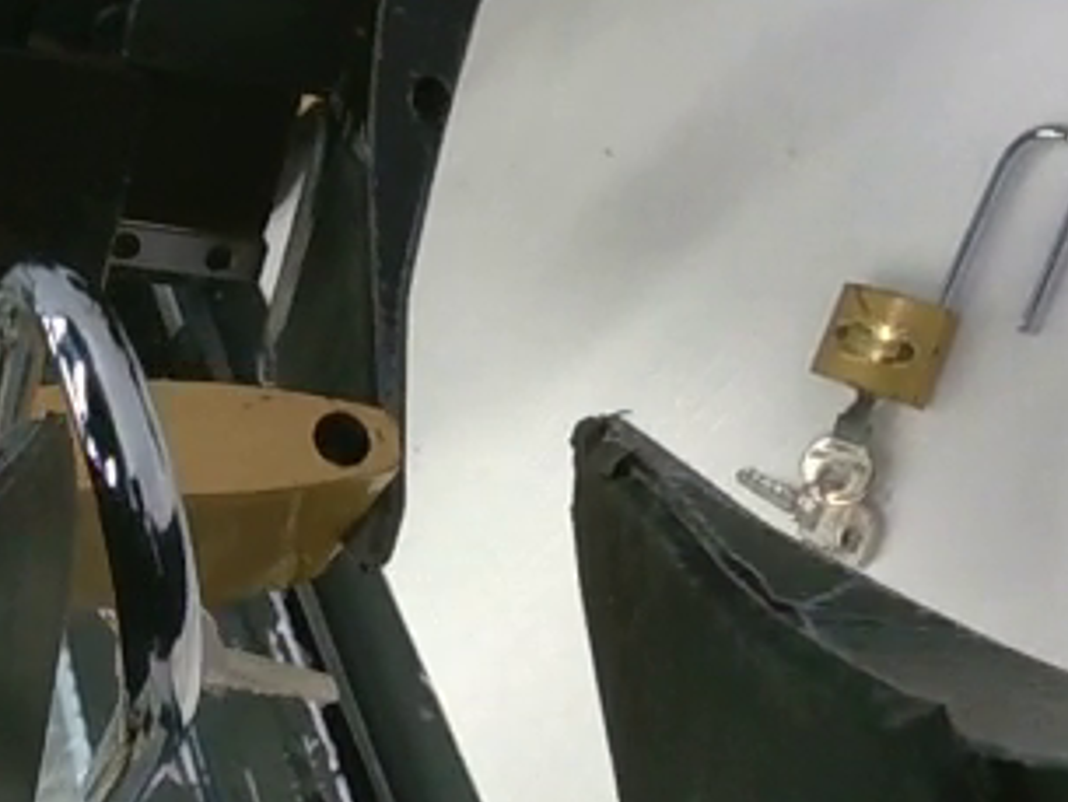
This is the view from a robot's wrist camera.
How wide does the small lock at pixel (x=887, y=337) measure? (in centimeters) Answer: 3.1cm
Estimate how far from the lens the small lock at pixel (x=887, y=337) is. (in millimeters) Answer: 345mm
